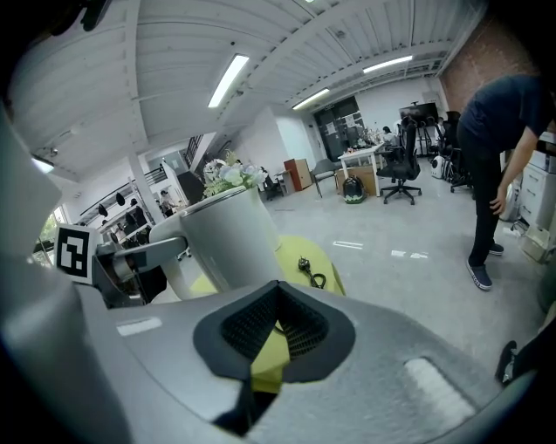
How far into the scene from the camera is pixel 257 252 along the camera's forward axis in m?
0.201

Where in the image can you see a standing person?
[505, 146]

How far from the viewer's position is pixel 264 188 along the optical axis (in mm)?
4213

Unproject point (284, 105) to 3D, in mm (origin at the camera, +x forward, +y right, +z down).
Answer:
(3382, 217, -3719)

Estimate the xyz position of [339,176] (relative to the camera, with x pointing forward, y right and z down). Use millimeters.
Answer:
(2224, 1128, -837)

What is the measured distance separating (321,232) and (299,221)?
566 millimetres

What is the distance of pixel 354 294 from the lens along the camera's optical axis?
77.9cm

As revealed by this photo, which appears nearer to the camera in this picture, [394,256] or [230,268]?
[230,268]

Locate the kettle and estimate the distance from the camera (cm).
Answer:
[222,239], 17.0 cm

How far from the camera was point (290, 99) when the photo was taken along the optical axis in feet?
10.462

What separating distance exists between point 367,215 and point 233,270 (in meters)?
1.845

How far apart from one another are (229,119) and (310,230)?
3.843 m

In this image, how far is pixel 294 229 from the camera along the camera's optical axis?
1.948 m

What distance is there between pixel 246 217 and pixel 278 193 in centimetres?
433.5

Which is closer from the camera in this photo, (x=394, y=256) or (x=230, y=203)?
(x=230, y=203)

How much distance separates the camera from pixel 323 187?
3361mm

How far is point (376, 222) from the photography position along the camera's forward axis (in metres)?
1.325

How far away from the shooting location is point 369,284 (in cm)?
78.7

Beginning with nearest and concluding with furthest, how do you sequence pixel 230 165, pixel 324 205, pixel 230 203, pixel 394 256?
pixel 230 203
pixel 230 165
pixel 394 256
pixel 324 205
